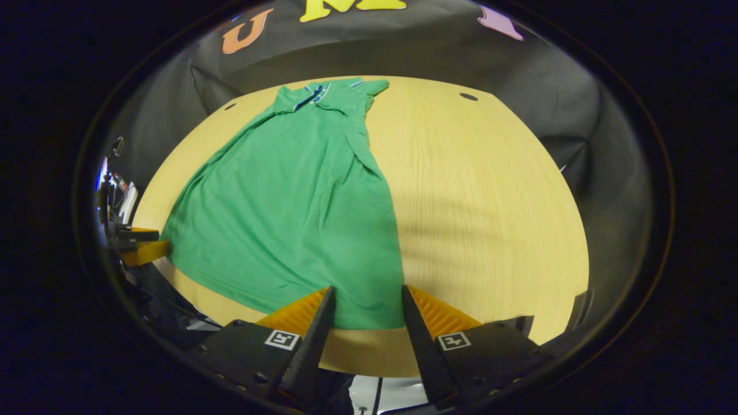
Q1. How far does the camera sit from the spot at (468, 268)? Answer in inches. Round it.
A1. 6 inches.

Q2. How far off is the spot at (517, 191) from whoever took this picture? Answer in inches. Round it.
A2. 8 inches.

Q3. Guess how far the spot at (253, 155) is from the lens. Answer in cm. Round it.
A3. 23 centimetres.

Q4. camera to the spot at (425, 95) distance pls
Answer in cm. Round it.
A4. 34 centimetres.

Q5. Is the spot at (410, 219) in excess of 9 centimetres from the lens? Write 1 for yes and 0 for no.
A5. 1

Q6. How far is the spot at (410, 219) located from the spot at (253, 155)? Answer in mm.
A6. 252 millimetres.

